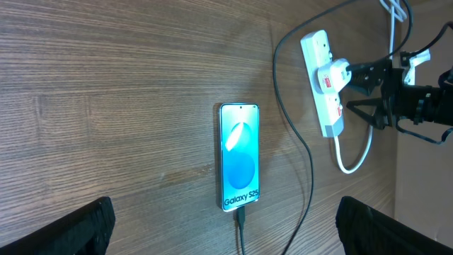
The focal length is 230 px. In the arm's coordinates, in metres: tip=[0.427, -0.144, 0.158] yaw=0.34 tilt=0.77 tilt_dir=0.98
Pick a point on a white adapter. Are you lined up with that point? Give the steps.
White adapter: pixel (321, 66)
Where the gripper would land if lowered straight down: (121, 156)
Gap right in the image ≈ 0.326 m
Gap up in the image ≈ 0.137 m
Image right, in the arm's axes = (cos(yaw), sin(yaw)) = (cos(0.34), sin(0.34)) = (0.943, 0.333)
Image up, in the arm's axes = (-sin(yaw), cos(yaw)) = (-0.333, 0.943)
Move = gap right × image right + gap up × image up = 0.326 × (0.943, 0.333) + 0.137 × (-0.333, 0.943) = (0.262, 0.238) m
Goal = tip + move = (0.427, -0.144) + (0.262, 0.238) = (0.689, 0.094) m
Distance to move = √(0.262² + 0.238²) = 0.354 m
Lined up (within 0.02 m)? 0.354 ≥ 0.02, so no
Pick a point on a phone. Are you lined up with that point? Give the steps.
Phone: pixel (239, 114)
Where the gripper would land if lowered straight down: (121, 156)
Gap right in the image ≈ 0.151 m
Gap up in the image ≈ 0.047 m
Image right, in the arm's axes = (cos(yaw), sin(yaw)) = (cos(0.34), sin(0.34)) = (0.943, 0.333)
Image up, in the arm's axes = (-sin(yaw), cos(yaw)) = (-0.333, 0.943)
Move = gap right × image right + gap up × image up = 0.151 × (0.943, 0.333) + 0.047 × (-0.333, 0.943) = (0.127, 0.095) m
Goal = tip + move = (0.427, -0.144) + (0.127, 0.095) = (0.554, -0.049) m
Distance to move = √(0.127² + 0.095²) = 0.159 m
Lined up (within 0.02 m)? 0.159 ≥ 0.02, so no
